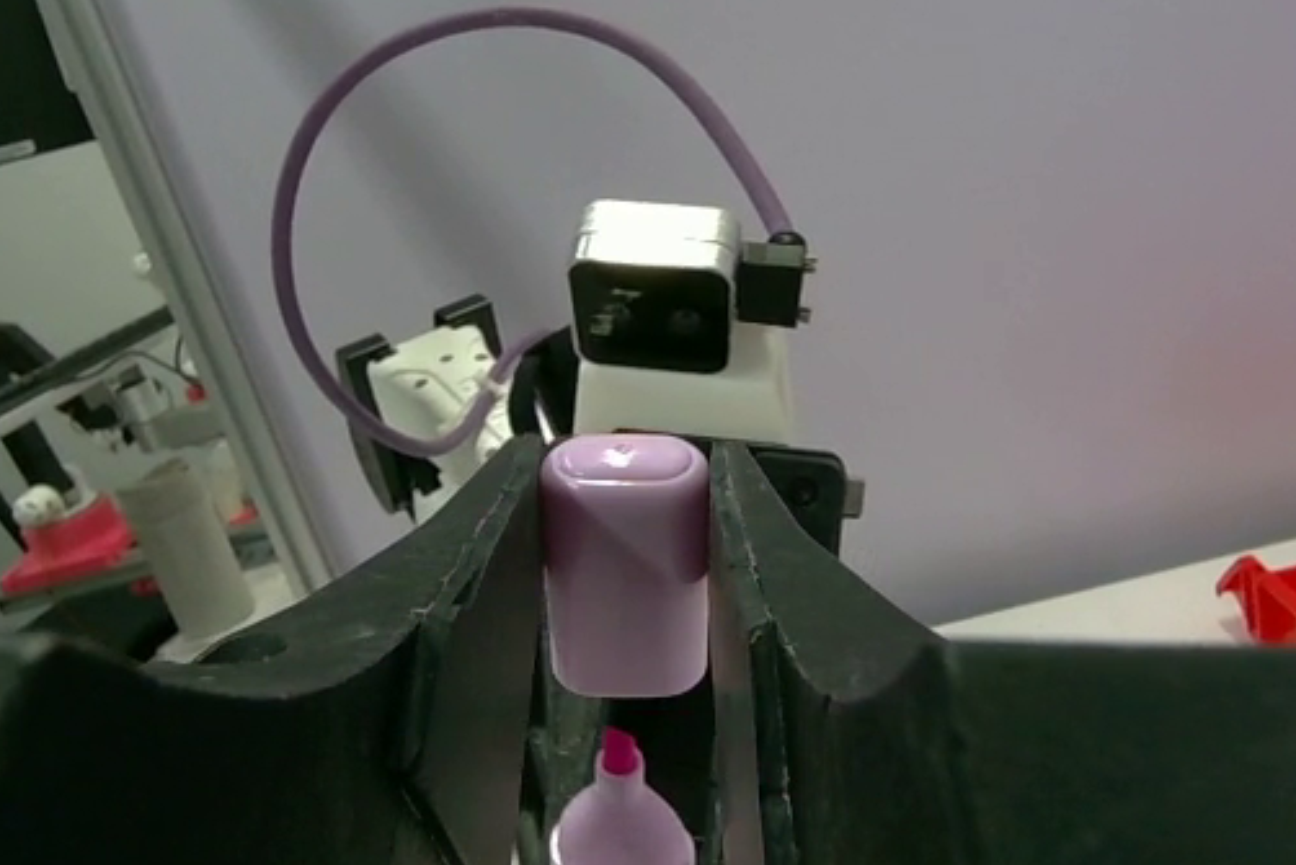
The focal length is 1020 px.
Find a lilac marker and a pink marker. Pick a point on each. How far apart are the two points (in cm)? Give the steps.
Lilac marker: pixel (623, 497), depth ~ 13.0 cm
Pink marker: pixel (623, 853), depth ~ 15.4 cm
Difference across the image ~ 5.9 cm
Depth difference = 15.4 - 13.0 = 2.4 cm
Distance = sqrt(difference across the image**2 + depth difference**2) = sqrt(5.9**2 + 2.4**2) = 6.4 cm
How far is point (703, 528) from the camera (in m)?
0.133
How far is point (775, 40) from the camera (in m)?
0.711
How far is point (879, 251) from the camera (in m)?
0.754
